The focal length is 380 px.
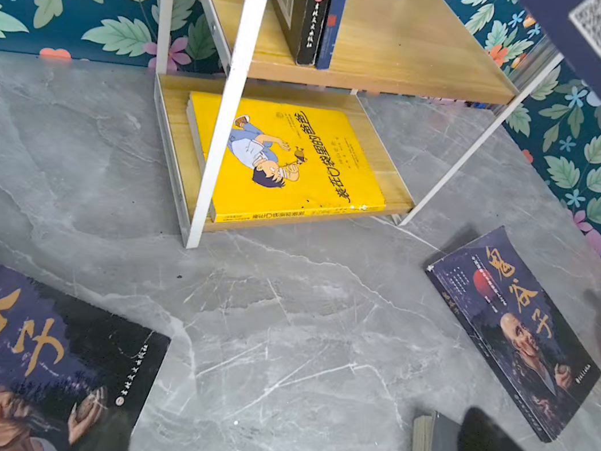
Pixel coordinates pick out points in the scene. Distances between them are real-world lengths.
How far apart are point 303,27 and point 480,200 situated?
50.9 cm

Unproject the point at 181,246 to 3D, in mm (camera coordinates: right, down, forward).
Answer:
(-118, 19, 380)

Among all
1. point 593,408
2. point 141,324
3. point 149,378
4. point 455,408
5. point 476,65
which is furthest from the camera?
point 593,408

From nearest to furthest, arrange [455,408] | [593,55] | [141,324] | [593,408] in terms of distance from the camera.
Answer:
[593,55]
[141,324]
[455,408]
[593,408]

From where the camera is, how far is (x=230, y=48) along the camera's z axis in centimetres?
22.4

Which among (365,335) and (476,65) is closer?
(476,65)

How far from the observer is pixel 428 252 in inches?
20.25

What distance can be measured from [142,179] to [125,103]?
10.6cm

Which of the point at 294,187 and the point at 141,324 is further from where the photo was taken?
the point at 294,187

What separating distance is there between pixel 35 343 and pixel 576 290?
698 millimetres

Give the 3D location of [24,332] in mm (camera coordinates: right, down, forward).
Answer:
(-197, 71, 274)

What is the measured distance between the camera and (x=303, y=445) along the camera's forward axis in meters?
0.329

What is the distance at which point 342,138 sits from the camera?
0.485 m

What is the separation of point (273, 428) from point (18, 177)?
312 mm

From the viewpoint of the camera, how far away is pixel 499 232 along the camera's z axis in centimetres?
54.0

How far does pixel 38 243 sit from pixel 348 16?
318mm

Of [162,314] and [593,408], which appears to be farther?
[593,408]

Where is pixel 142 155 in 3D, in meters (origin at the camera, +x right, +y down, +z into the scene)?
(-0.174, -0.072, 0.418)

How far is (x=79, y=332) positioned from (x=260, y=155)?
22.6cm

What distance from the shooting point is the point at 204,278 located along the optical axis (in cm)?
37.2

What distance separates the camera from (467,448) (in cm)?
9.6

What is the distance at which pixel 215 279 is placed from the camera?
37.5 cm

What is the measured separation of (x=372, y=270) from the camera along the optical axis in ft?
1.507
